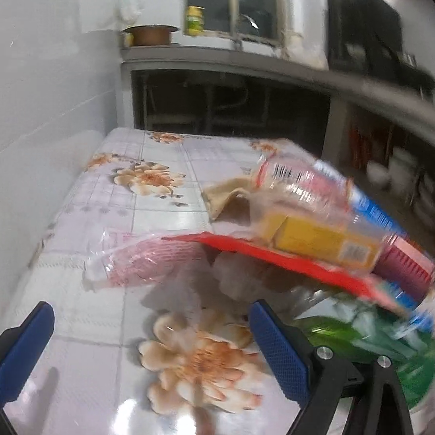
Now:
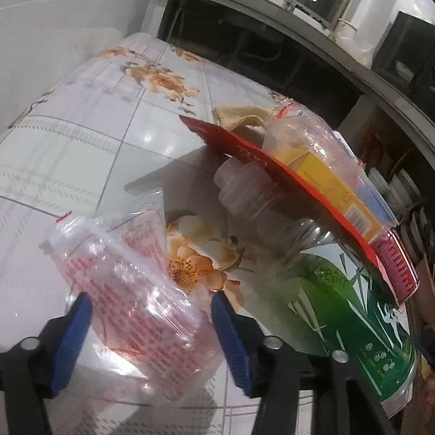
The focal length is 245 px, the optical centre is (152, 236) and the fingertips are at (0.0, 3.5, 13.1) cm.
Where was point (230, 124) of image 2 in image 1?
[219, 205]
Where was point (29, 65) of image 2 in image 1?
[29, 204]
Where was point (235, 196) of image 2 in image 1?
[233, 283]
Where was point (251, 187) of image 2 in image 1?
[244, 271]
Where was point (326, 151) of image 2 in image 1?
[311, 192]
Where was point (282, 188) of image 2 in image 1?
[269, 265]
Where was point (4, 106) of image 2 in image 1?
[18, 246]
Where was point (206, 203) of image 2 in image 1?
[213, 293]
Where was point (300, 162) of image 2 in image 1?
[283, 229]
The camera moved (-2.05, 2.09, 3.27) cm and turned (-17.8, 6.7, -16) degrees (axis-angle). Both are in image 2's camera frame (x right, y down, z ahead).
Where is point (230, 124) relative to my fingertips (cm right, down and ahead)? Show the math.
Same point in image 1: (219, 205)
Lens distortion: too large to triangulate
Depth ≈ 26.8 cm
Right of the camera ≈ 9.7 cm
Down from the camera ≈ -13.8 cm
From the fingertips = (right, down, depth) − fingertips = (9.7, -13.8, 26.8) − (0.0, 3.5, 13.1) = (9.7, -17.3, 13.7) cm
Between the fingers? no
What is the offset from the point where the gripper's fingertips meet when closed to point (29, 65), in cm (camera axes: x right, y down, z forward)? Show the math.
Same point in image 1: (29, 204)
Lens distortion: too large to triangulate
Depth ≈ 18.5 cm
Right of the camera ≈ -12.8 cm
Down from the camera ≈ -17.9 cm
From the fingertips = (right, down, depth) − fingertips = (-12.8, -17.9, 18.5) − (0.0, 3.5, 13.1) = (-12.8, -21.4, 5.4) cm
Between the fingers? no
